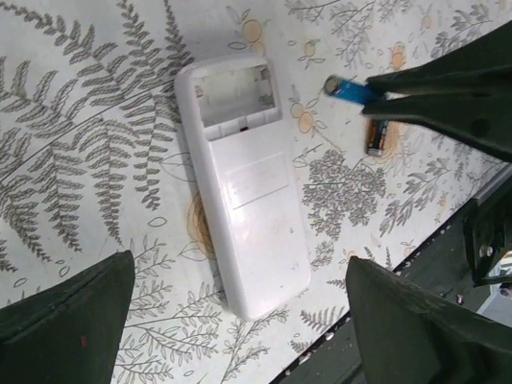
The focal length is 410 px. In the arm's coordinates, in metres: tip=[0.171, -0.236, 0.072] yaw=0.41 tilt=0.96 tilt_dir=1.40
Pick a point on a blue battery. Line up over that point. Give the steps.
Blue battery: pixel (345, 89)
Spot straight below the gripper: (161, 242)
Offset right in the picture ≈ 0.072 m
Offset up in the picture ≈ 0.073 m
Picture right, in the arm's axes = (cos(yaw), sin(yaw)) = (cos(0.41), sin(0.41)) = (0.917, 0.399)
Picture up, in the arm's axes = (-sin(yaw), cos(yaw)) = (-0.399, 0.917)
Move = offset right × picture right + offset up × picture up = 0.072 × (0.917, 0.399) + 0.073 × (-0.399, 0.917) = (0.037, 0.096) m
Goal = tip + move = (0.171, -0.236) + (0.037, 0.096) = (0.208, -0.140) m
Distance to move = √(0.037² + 0.096²) = 0.103 m
Lined up before moving (within 0.02 m)? 0.103 ≥ 0.02, so no
